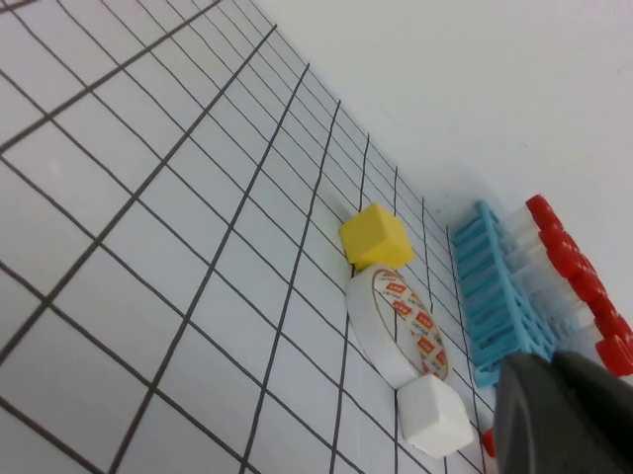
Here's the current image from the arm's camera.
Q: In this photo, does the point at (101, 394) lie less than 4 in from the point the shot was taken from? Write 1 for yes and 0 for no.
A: 0
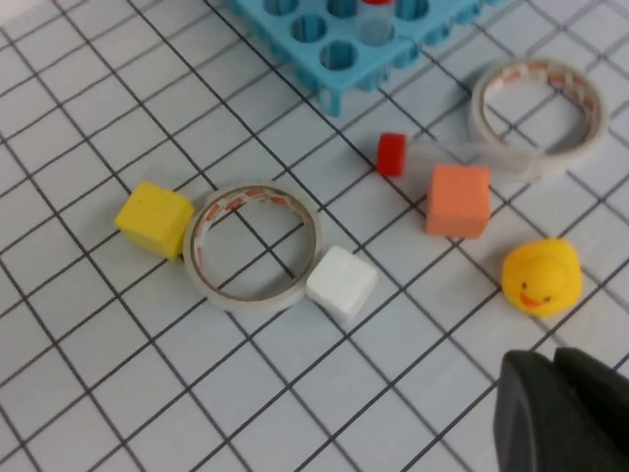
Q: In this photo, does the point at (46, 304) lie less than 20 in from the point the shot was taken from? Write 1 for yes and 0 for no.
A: 1
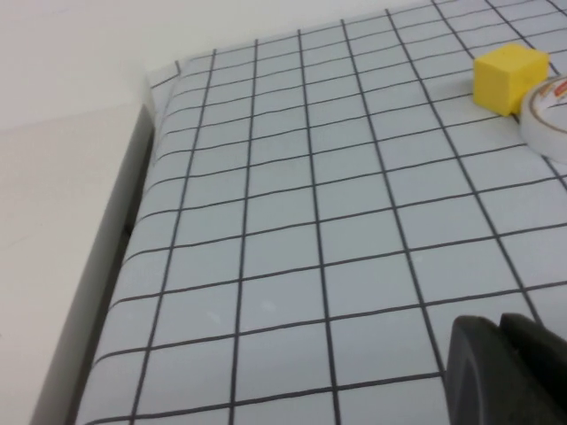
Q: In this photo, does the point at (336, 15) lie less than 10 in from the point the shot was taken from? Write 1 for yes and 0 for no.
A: 0
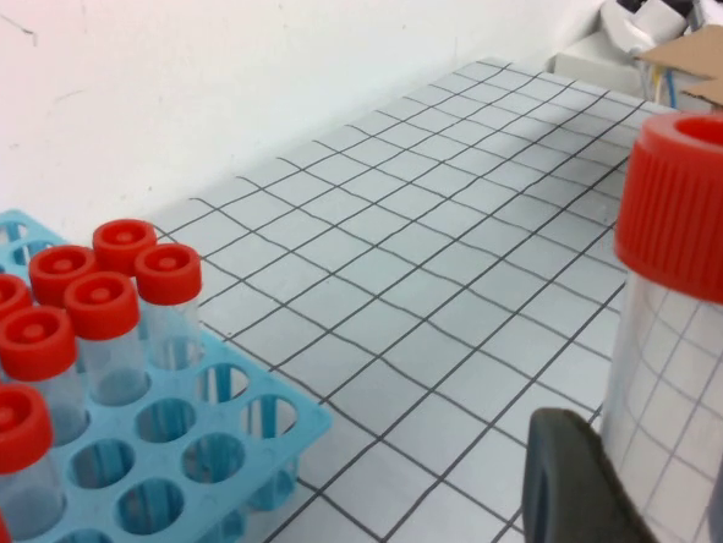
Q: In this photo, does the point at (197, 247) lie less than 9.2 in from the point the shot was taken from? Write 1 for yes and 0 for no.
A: 0
